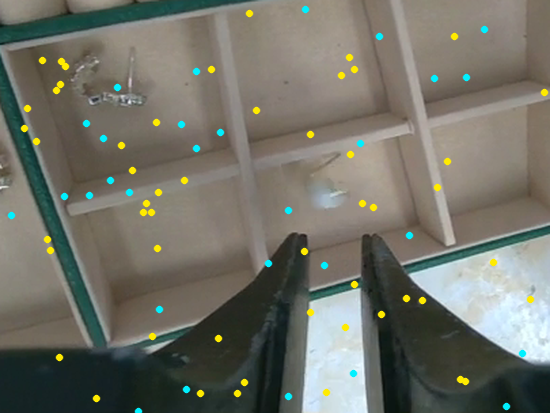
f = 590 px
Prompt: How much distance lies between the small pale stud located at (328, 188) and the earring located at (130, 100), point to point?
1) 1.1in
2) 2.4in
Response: 2

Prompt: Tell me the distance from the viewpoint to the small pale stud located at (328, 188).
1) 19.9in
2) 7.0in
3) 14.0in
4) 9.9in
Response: 2

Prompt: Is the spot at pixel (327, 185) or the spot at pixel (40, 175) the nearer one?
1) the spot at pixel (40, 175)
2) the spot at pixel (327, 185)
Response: 1

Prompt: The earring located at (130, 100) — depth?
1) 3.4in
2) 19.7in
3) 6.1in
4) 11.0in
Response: 3

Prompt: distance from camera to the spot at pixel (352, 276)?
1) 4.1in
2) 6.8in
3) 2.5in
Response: 2

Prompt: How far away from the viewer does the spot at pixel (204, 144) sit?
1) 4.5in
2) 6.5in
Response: 2

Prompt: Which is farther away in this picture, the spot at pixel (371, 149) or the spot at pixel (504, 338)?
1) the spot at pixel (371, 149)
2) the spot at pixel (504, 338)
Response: 2

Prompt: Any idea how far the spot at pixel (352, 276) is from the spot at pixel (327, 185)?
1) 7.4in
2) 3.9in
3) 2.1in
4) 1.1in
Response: 4

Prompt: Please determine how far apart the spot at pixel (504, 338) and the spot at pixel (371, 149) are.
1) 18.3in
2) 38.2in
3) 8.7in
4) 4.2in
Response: 4

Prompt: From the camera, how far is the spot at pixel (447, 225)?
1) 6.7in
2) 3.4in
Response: 1

